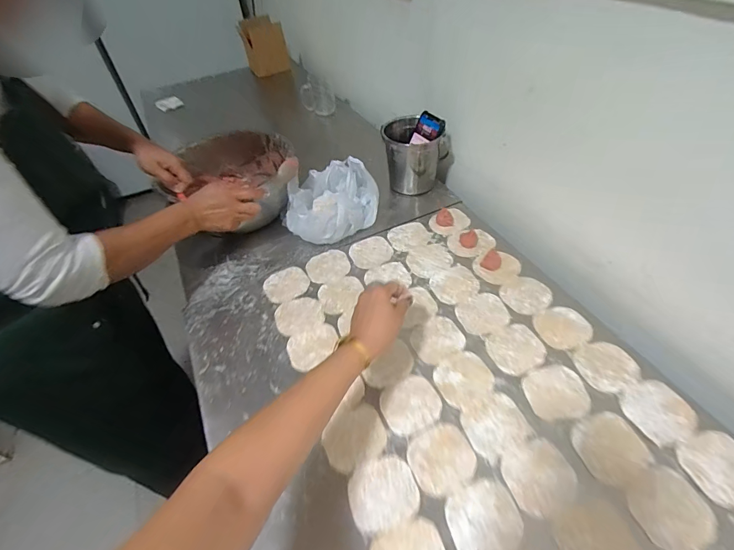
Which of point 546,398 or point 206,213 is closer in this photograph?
point 546,398

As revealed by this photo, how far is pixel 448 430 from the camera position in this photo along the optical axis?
0.523m

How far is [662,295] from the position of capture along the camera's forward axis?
56.5cm

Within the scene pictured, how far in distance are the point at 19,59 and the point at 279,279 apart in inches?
25.90

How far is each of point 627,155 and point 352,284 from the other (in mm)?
481

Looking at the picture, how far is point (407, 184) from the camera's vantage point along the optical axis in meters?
0.899

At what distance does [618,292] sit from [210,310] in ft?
2.228

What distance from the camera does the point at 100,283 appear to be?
1.791 feet

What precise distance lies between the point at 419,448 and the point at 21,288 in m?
0.534

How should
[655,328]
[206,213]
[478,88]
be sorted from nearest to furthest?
[655,328] < [206,213] < [478,88]

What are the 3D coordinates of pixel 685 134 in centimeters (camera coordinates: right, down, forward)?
(43.1, -19.0, 53.0)

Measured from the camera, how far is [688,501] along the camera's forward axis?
44.6cm

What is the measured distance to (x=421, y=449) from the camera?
1.669ft

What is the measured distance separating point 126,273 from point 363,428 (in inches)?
16.59

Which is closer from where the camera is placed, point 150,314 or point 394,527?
point 394,527

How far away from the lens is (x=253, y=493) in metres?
0.304

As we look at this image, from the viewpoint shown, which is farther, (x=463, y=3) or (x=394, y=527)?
(x=463, y=3)

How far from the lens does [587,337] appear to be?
600 mm

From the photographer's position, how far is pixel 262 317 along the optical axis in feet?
2.227

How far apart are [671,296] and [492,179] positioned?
14.16 inches

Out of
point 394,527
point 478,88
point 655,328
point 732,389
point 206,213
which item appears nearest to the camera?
point 394,527

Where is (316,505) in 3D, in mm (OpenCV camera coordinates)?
(-61, 278, 473)

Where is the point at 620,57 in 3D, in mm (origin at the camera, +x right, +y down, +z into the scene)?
(369, -318, 572)
